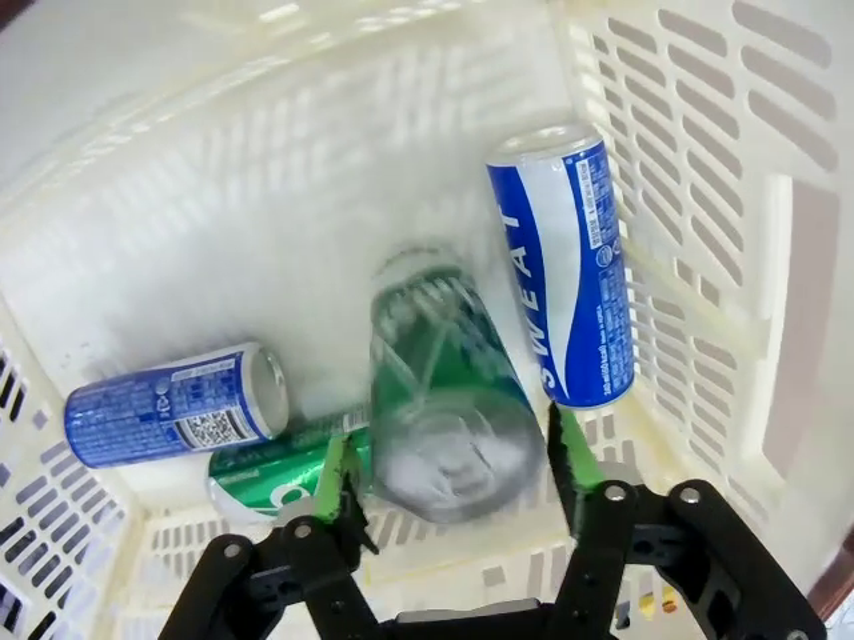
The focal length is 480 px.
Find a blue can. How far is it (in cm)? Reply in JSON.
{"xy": [565, 266], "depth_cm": 20.2}
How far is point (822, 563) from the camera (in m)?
0.100
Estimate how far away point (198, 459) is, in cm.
29.1
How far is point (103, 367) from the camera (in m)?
0.250
